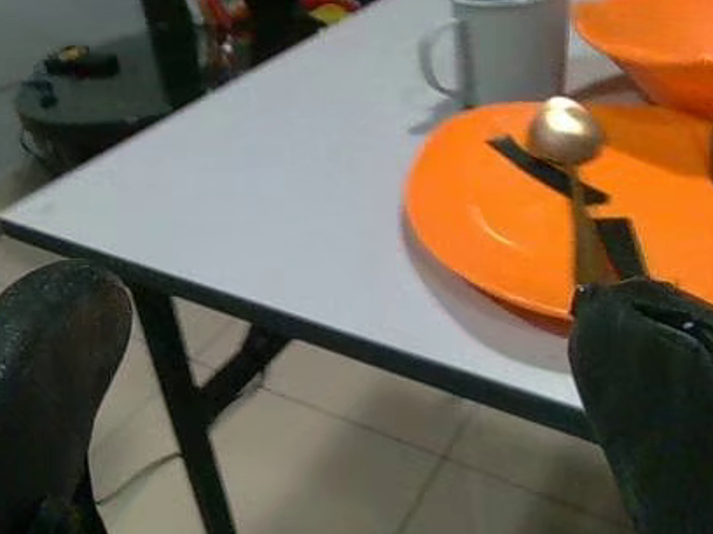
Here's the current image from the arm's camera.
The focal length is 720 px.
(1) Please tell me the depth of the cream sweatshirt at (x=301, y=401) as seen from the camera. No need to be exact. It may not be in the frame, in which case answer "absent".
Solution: absent
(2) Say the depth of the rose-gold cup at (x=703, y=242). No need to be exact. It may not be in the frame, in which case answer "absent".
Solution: absent
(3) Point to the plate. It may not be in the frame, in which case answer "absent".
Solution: (x=598, y=206)
